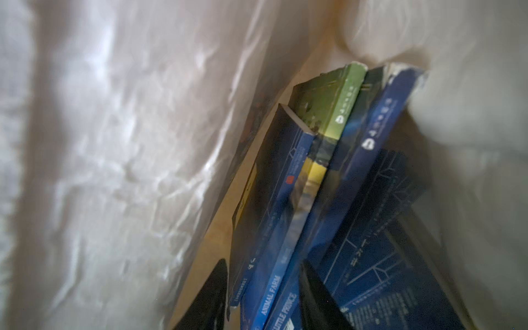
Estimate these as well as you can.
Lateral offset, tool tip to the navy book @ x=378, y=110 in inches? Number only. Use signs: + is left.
-2
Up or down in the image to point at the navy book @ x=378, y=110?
up
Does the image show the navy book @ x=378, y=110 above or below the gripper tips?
above
